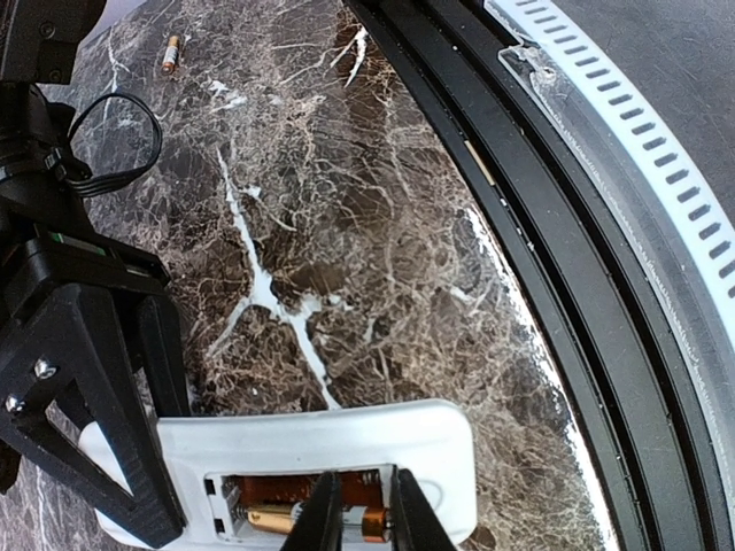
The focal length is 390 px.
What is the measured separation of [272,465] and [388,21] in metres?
0.27

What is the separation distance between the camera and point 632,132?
0.17 metres

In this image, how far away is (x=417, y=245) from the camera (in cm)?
17.9

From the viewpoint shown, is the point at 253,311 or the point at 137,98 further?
the point at 137,98

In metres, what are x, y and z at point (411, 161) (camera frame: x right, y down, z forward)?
(0.027, -0.058, 0.192)

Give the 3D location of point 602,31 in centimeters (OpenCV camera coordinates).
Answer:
(15.8, -15.9, 18.7)

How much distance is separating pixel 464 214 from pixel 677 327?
11.5cm

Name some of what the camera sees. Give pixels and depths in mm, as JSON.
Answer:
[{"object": "loose battery", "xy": [170, 52], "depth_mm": 266}, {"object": "remote control", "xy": [345, 442], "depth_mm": 99}, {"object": "marble desk", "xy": [345, 172], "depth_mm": 199}]

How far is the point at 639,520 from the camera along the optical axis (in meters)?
0.12

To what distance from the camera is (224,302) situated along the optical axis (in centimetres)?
19.4

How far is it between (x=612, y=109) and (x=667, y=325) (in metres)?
0.12

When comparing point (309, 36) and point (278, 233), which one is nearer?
point (278, 233)

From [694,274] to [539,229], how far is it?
3.30 inches

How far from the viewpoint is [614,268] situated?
0.507 ft

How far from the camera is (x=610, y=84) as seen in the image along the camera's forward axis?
0.17 meters

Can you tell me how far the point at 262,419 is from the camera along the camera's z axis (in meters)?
0.10

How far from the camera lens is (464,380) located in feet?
0.52

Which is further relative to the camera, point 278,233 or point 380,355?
point 278,233
